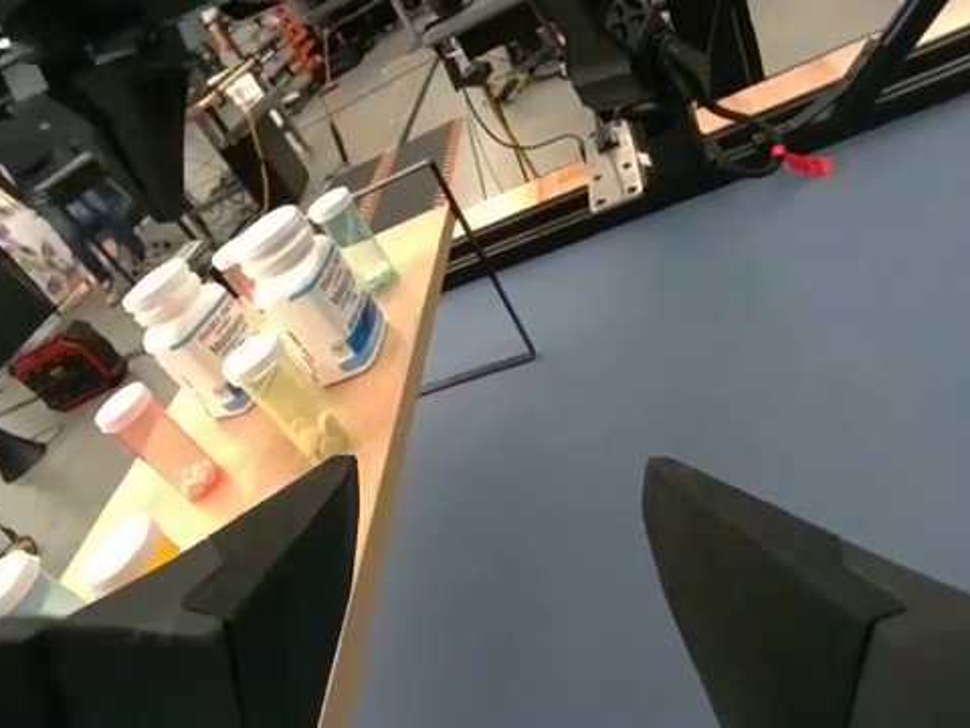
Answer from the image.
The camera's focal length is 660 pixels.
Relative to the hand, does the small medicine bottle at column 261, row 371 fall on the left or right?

left

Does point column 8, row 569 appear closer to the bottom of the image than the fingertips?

yes

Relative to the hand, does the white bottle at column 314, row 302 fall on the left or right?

left

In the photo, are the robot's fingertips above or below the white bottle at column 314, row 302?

below

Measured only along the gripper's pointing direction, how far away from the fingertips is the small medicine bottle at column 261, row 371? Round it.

6 inches

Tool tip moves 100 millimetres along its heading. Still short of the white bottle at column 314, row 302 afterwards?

yes

